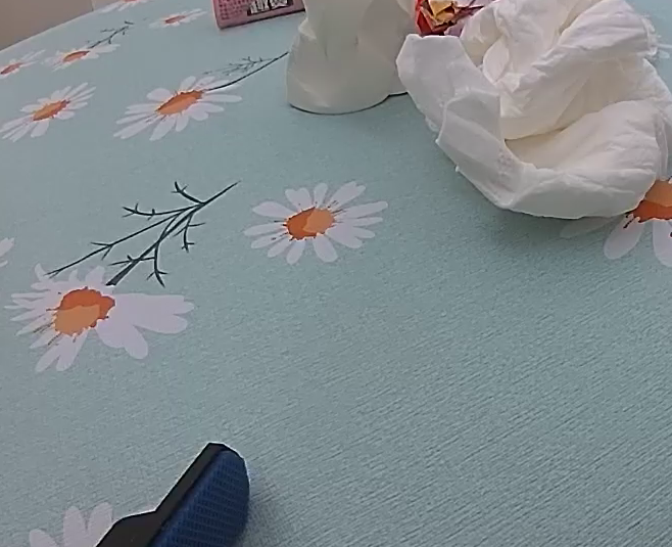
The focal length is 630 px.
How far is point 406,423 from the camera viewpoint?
12.8 cm

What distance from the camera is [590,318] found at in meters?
0.140

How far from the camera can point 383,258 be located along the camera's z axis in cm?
17.0

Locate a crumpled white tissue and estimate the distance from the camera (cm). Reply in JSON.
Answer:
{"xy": [567, 102], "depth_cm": 15.5}

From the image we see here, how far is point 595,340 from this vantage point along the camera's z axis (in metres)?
0.134

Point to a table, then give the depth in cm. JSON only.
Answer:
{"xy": [403, 389], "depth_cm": 13.6}

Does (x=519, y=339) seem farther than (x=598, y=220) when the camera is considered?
No

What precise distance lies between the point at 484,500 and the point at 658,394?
4.5cm

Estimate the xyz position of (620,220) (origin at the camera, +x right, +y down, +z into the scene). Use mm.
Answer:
(80, -15, 165)

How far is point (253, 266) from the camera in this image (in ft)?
0.584

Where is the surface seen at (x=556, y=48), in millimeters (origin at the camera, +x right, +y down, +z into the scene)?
(56, -60, 152)

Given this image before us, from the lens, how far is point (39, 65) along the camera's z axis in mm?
404

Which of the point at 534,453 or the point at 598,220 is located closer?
the point at 534,453

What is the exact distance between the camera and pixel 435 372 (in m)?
0.137

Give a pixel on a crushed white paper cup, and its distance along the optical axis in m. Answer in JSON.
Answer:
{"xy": [352, 15], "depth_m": 0.206}

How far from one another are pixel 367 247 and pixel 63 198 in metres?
0.136

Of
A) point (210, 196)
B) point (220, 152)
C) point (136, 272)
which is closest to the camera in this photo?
point (136, 272)

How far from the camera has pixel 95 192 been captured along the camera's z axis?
232mm

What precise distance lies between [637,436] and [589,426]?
10 mm

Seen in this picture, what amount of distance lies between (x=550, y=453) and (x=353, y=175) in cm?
11.8
